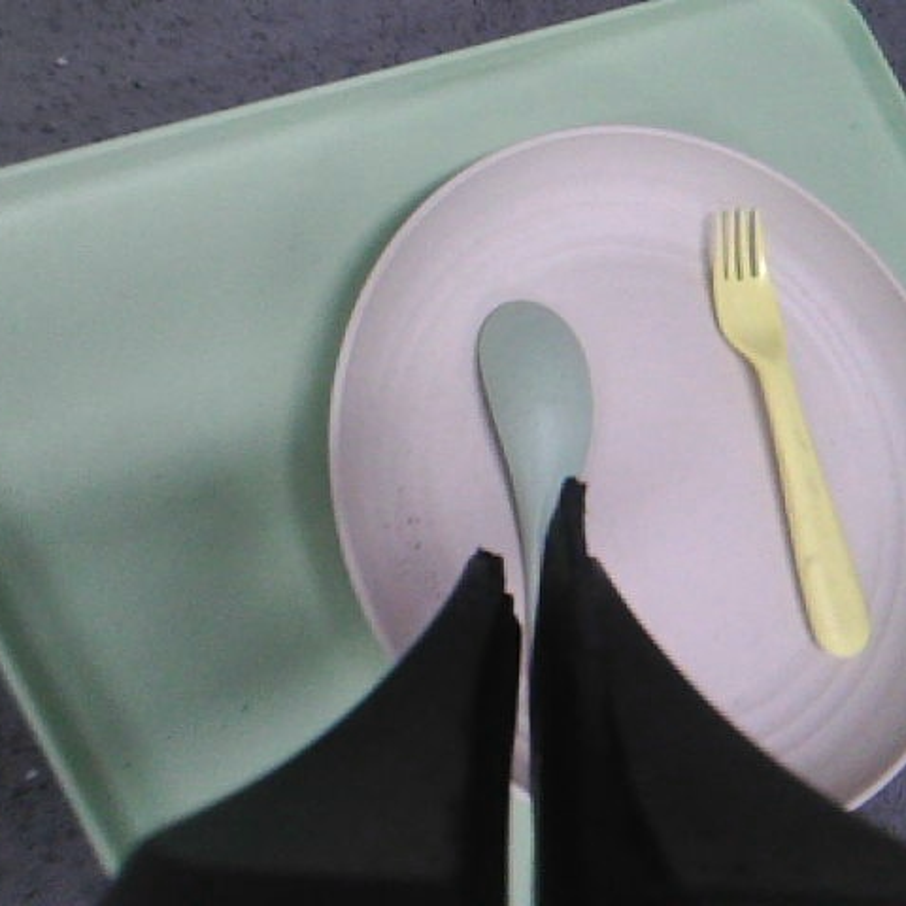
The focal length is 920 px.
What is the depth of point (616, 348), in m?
0.309
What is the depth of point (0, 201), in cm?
24.5
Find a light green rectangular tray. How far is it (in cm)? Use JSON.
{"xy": [150, 287], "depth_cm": 25.7}
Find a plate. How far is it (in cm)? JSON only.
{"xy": [580, 221], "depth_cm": 30.7}
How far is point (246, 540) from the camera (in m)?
0.251
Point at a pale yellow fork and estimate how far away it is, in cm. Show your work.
Position in the image: (744, 293)
Edges: (723, 211), (844, 656)
Size in pixels = sqrt((844 - 723)^2 + (656 - 211)^2) = 461 px
Physical size ≈ 15.7 cm
Distance from the camera = focal length * physical size / size in pixels = 920 * 15.7 / 461 = 31.3 cm
